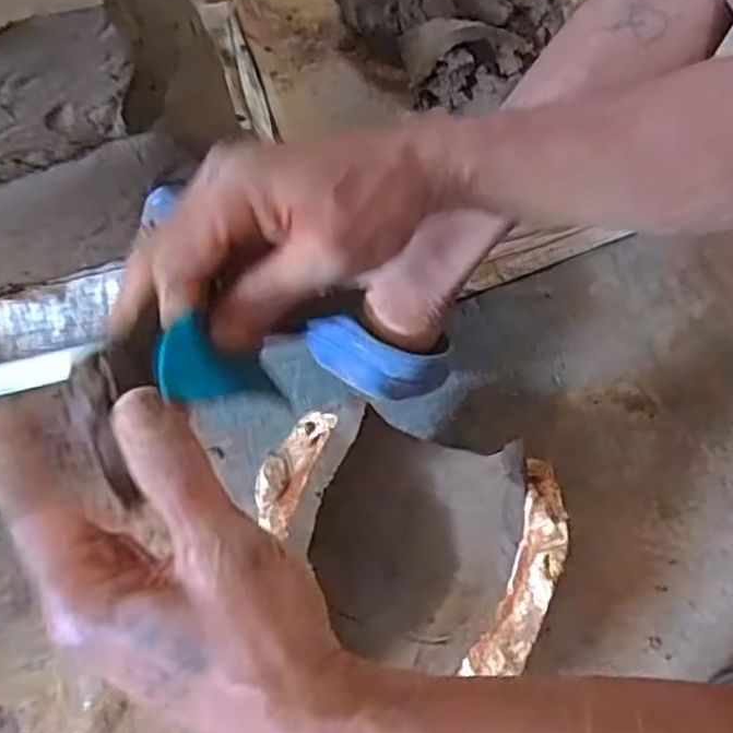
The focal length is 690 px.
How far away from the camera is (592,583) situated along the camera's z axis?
0.478 m

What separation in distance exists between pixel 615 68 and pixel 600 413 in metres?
0.267

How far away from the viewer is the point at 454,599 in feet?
1.532

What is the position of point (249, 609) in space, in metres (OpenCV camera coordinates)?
(-0.034, 0.080, 0.247)

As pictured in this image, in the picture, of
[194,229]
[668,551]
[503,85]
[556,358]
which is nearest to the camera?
[194,229]

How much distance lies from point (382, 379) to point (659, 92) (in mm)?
280

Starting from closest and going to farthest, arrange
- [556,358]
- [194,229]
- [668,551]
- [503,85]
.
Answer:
[194,229] < [668,551] < [556,358] < [503,85]

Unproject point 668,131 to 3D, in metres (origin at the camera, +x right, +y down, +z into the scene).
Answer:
(0.151, -0.117, 0.311)

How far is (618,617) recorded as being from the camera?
1.527 feet

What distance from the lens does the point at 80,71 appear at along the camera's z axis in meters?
0.500

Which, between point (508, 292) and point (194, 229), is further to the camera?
point (508, 292)

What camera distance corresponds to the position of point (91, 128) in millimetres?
542

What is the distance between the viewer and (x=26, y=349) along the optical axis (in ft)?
2.159

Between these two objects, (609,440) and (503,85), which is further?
(503,85)

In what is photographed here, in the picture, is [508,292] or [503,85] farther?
[503,85]

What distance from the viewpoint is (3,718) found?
52.5 cm

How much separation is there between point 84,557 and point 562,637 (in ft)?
1.067

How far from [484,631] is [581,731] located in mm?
182

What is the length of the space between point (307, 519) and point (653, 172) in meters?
0.299

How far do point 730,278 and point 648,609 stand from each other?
0.293 meters

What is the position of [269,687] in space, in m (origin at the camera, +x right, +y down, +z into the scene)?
(-0.027, 0.105, 0.245)

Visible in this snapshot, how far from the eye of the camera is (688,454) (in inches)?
19.83

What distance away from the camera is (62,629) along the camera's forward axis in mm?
263
